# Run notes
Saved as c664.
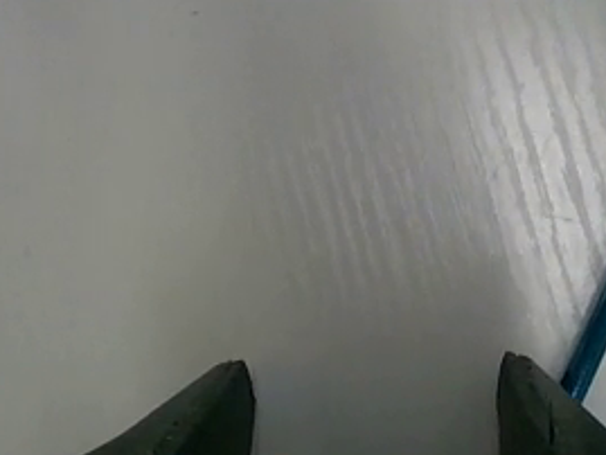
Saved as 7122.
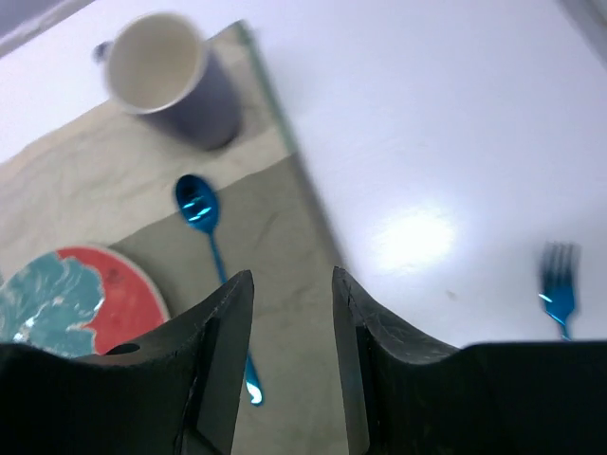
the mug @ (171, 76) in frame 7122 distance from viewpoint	28.4 centimeters
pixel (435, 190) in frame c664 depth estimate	15.3 centimeters
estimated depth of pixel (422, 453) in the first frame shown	14.9 centimeters
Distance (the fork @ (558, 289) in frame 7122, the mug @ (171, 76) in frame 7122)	33.3 centimeters
